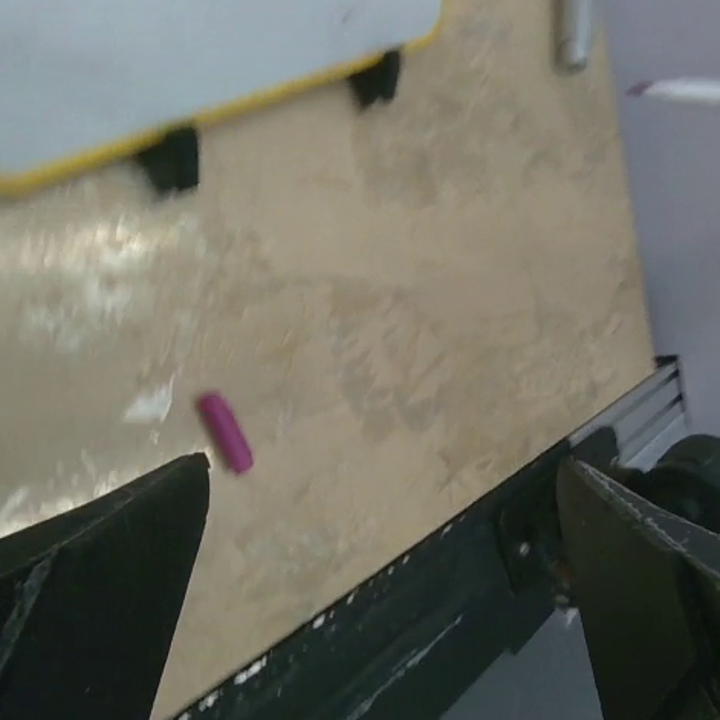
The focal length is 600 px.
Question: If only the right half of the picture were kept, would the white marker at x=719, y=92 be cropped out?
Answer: no

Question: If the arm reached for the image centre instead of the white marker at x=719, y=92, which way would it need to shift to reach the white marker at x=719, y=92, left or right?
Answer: right

